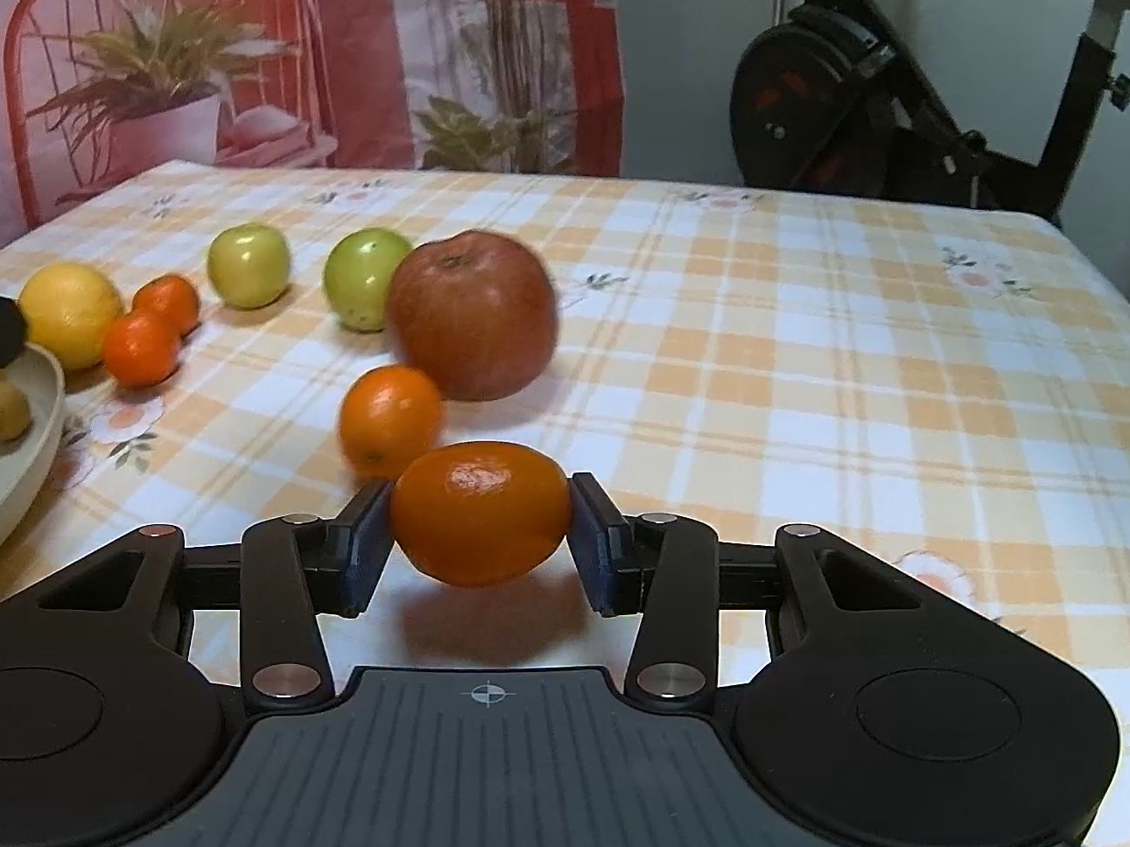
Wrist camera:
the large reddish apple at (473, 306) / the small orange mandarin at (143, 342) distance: 0.159 m.
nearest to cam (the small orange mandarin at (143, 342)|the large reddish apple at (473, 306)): The large reddish apple.
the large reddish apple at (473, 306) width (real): 0.062 m.
